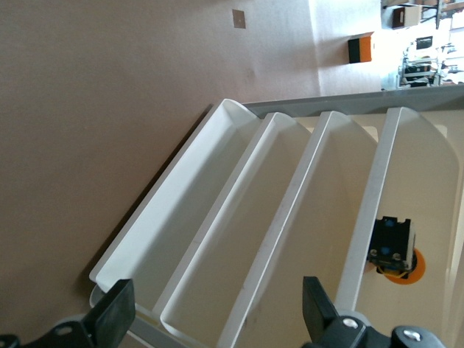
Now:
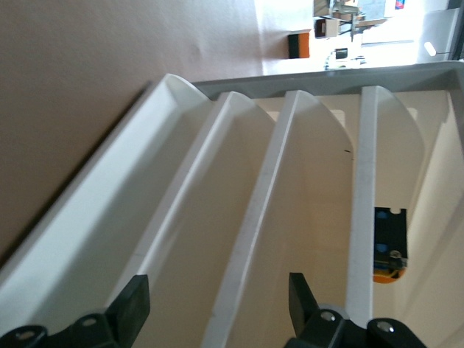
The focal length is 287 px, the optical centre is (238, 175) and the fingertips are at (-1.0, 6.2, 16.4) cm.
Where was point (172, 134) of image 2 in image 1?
[227, 146]
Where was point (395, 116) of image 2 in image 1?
[422, 133]
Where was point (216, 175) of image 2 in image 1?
[260, 182]
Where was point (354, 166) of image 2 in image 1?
[367, 180]
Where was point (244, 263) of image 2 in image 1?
[269, 253]
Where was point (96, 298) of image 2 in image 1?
[166, 272]
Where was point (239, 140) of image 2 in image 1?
[283, 149]
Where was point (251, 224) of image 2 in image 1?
[278, 224]
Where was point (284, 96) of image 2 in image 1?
[319, 116]
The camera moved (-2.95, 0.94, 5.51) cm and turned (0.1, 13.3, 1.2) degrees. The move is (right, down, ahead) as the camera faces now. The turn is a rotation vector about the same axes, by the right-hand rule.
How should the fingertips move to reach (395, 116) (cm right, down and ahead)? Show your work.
In image 1: (422, 133)
Lens distortion: small
Corrected for the turn = (422, 133) rotated by (-0.1, -13.3, -1.2) degrees = (338, 135)
Shift in x = 338 − 395 = -57 px
Pixels from centre = 338 − 238 = 100 px
Depth = (focal length × move right − pixels from centre × move ahead) / shift = (287 × (-2.95) − 100 × 5.51) / (-57) = (-846.65 − 551) / (-57) = -1397.65 / (-57) = 24.5 cm
Right of the camera ≈ 13.5 cm
Down from the camera ≈ -5.2 cm
Offset = (right, down, depth) − fingertips = (13.5, -5.2, 24.5) − (-1.0, 6.2, 16.4) = (14.5, -11.4, 8.1) cm
Would the fingertips close on that exact spot? no
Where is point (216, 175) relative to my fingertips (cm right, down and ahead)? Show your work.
In image 1: (260, 182)
Lens distortion: small
Corrected for the turn = (260, 182) rotated by (-0.1, -13.3, -1.2) degrees = (193, 183)
Shift in x = 193 − 216 = -23 px
Pixels from centre = 193 − 238 = -45 px
Depth = (focal length × move right − pixels from centre × move ahead) / shift = (287 × (-2.95) − (-45) × 5.51) / (-23) = (-846.65 − (-247.95)) / (-23) = -598.7 / (-23) = 26.0 cm
Right of the camera = (x − centre x) × depth / focal length = (216 − 238) × 26.0 / 287 = -2.0 cm
Down from the camera = (y − centre y) × depth / focal length = (175 − 175) × 26.0 / 287 = 0.0 cm
Offset = (right, down, depth) − fingertips = (-2.0, 0.0, 26.0) − (-1.0, 6.2, 16.4) = (-1.0, -6.2, 9.6) cm
Would the fingertips close on that exact spot? no
